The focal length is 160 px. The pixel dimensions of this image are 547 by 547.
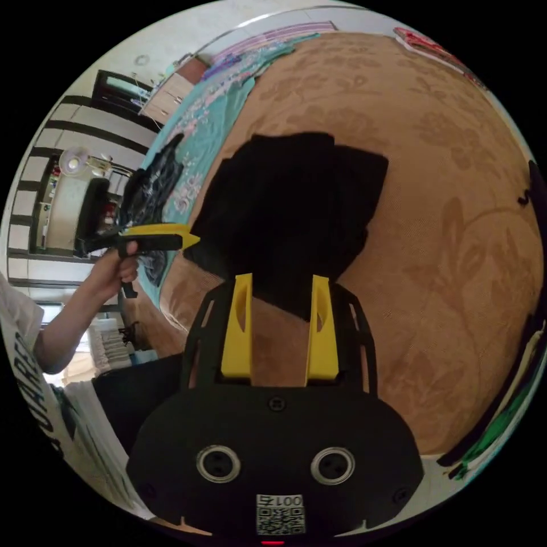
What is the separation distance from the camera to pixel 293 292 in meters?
0.197

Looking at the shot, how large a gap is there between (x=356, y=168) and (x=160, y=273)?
436mm

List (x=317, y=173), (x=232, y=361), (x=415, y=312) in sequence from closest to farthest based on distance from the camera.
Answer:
(x=232, y=361), (x=415, y=312), (x=317, y=173)

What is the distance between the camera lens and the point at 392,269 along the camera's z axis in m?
0.149

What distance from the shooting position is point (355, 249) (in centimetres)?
16.8

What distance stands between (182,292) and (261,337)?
18.8 cm

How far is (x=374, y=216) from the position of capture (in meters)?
0.160

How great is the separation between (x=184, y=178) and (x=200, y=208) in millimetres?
168

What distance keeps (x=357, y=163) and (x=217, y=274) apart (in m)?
0.269

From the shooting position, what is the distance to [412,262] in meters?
0.138

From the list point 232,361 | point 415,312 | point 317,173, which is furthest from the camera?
point 317,173

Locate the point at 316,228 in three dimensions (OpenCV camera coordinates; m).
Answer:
(0.050, -0.060, 0.184)

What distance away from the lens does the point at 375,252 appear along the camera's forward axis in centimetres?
15.9

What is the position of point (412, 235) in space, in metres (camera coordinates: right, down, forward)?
(0.157, -0.048, 0.138)

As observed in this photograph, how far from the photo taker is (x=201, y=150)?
0.337 meters

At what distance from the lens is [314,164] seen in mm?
184

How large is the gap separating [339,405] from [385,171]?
242 mm

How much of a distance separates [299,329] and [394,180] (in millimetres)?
227

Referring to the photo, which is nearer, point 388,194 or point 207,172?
point 388,194

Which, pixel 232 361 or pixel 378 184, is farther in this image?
pixel 378 184

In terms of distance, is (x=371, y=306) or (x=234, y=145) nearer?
(x=371, y=306)

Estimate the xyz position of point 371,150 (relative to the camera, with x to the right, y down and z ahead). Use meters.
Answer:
(0.135, -0.178, 0.157)

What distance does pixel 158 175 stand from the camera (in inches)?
16.06
